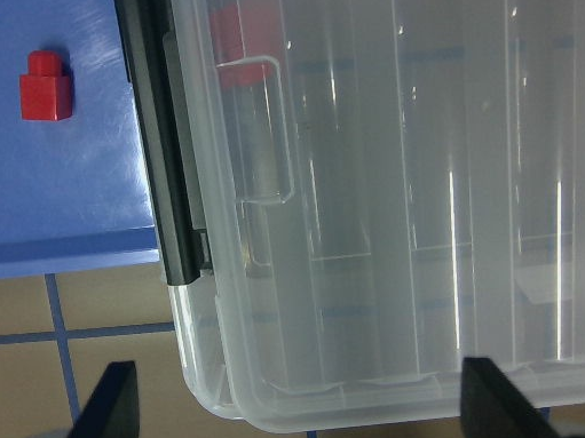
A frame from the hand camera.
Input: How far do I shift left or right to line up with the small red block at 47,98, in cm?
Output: left 18.8
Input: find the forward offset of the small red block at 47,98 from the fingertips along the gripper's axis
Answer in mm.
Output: 295
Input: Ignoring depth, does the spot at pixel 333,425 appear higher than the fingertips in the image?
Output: no
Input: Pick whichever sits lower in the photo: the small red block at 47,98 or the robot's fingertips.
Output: the robot's fingertips
